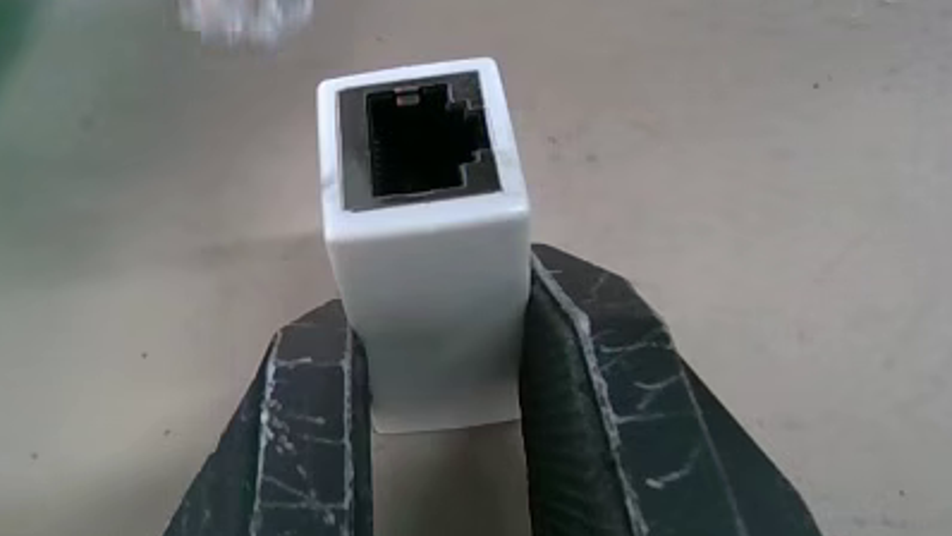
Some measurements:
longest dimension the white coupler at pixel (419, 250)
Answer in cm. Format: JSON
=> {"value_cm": 3.8}
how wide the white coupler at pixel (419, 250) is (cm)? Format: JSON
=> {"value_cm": 1.7}
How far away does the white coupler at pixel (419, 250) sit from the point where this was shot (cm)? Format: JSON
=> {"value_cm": 8.1}
